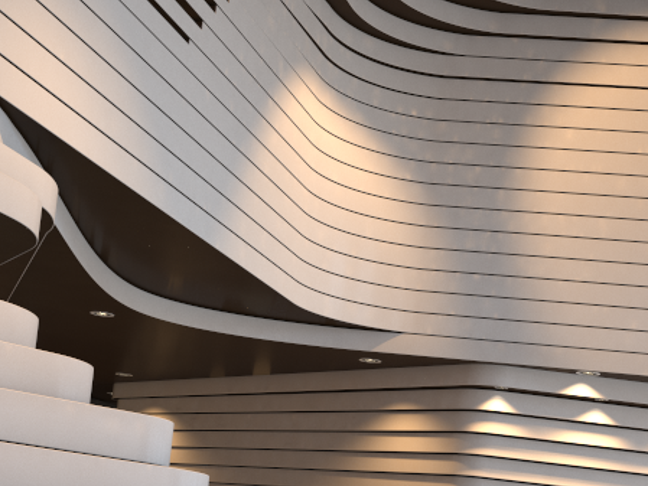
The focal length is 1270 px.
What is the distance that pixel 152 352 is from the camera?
1181 centimetres

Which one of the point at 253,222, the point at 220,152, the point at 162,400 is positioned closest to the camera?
the point at 220,152

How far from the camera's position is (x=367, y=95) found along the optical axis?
1073 centimetres

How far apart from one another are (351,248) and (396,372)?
1.41m

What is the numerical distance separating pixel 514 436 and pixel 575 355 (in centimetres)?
91

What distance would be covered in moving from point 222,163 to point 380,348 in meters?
2.77

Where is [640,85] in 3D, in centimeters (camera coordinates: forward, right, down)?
(1084, 253, -123)

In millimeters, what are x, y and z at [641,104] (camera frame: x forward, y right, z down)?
(10840, 2550, -1082)

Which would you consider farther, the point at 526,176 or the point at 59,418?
the point at 526,176

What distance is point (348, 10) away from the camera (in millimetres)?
10364

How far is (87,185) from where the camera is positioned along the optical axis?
7.09 meters

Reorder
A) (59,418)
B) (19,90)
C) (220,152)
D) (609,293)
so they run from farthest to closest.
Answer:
1. (609,293)
2. (220,152)
3. (19,90)
4. (59,418)

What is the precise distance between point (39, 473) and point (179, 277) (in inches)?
207

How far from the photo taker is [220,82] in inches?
325

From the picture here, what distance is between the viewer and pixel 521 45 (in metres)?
11.0

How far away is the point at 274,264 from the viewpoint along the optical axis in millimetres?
9375

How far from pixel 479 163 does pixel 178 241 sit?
11.4ft

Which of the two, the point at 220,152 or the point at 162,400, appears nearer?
the point at 220,152

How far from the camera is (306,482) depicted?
12.1 m

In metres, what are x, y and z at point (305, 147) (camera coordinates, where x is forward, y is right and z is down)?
(9.91, -0.15, -0.71)

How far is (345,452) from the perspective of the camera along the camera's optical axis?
38.6 ft

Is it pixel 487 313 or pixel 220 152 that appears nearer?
pixel 220 152

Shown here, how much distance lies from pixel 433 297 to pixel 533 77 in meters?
1.98
